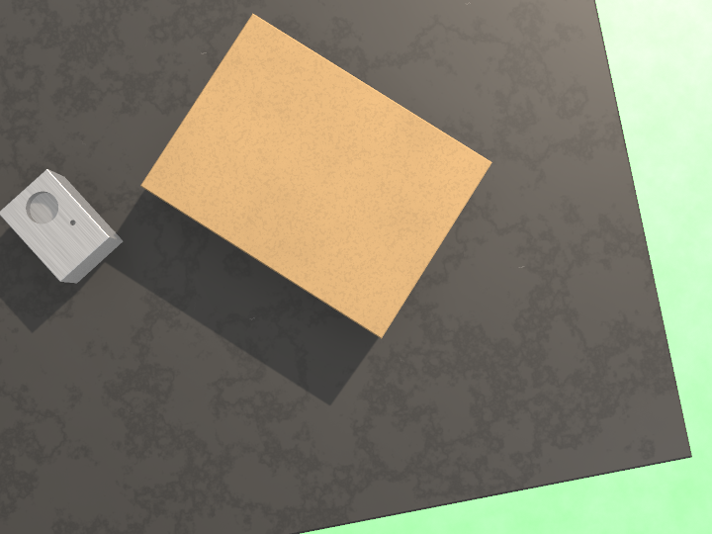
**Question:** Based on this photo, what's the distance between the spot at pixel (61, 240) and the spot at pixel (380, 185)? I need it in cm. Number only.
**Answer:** 23.5

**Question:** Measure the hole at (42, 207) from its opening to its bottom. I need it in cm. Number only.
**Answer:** 0.7

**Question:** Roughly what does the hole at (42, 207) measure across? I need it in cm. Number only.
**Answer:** 2.4

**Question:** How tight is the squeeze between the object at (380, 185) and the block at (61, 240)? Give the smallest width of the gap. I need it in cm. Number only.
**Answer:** 4.3

